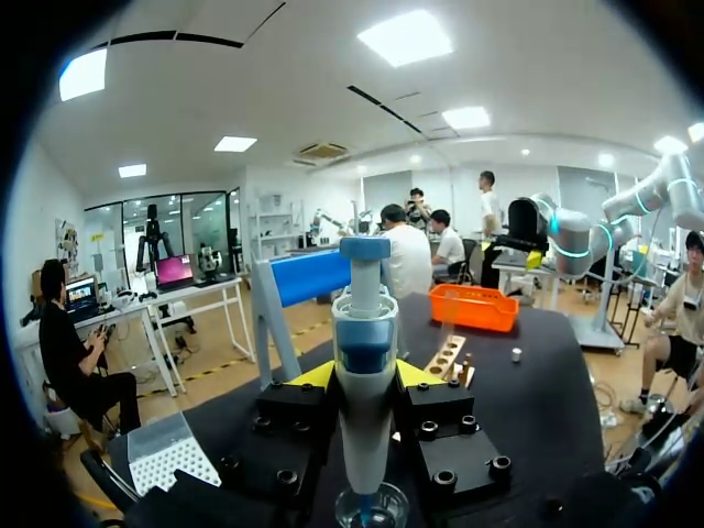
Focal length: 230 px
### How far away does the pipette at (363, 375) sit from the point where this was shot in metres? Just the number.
0.082

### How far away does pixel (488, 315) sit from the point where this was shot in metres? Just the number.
0.617

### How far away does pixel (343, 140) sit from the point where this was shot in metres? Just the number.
3.577

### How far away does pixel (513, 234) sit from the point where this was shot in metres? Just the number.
0.413

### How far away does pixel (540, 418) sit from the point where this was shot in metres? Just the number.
0.260

